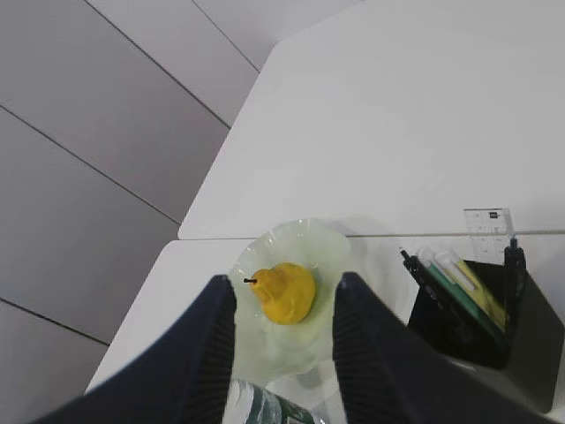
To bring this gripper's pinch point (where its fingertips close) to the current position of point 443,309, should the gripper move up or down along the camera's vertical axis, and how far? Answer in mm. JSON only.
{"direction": "down", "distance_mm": 64}

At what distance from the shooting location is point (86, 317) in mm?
1233

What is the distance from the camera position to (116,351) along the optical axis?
0.792 m

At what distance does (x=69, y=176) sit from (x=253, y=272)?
86.7 centimetres

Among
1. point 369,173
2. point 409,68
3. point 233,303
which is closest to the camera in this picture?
point 233,303

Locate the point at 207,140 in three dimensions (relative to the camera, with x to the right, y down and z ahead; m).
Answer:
(-0.281, -0.199, 1.591)

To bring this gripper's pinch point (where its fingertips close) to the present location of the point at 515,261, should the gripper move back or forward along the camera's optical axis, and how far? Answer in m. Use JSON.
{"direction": "forward", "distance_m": 0.170}

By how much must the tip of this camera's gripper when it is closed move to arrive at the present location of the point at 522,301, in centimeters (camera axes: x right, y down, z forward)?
(16.2, 4.7, 17.5)

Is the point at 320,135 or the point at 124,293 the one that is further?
the point at 124,293

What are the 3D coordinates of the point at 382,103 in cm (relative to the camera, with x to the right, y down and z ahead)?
(15.9, -14.8, 70.3)

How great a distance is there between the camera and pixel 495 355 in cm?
34.8

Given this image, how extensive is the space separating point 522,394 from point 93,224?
47.46 inches

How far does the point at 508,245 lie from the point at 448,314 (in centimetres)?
7.7

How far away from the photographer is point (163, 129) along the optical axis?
4.814 ft

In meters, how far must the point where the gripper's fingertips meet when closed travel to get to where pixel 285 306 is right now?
0.405

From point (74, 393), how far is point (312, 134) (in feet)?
3.236

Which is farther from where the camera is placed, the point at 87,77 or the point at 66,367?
the point at 87,77

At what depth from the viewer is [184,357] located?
0.077 m

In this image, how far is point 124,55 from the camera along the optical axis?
4.586ft

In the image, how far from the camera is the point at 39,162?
1.187 m

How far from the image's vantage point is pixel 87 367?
1219 millimetres

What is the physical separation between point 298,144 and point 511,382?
22.47 inches

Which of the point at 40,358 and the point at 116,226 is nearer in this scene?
the point at 40,358

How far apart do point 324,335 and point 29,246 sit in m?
0.964

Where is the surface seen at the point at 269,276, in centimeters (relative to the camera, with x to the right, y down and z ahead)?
(-1.7, 9.5, 50.7)

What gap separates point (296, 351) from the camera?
20.42 inches

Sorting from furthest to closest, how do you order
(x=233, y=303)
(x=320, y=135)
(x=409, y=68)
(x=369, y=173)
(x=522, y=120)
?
(x=320, y=135) → (x=409, y=68) → (x=369, y=173) → (x=522, y=120) → (x=233, y=303)
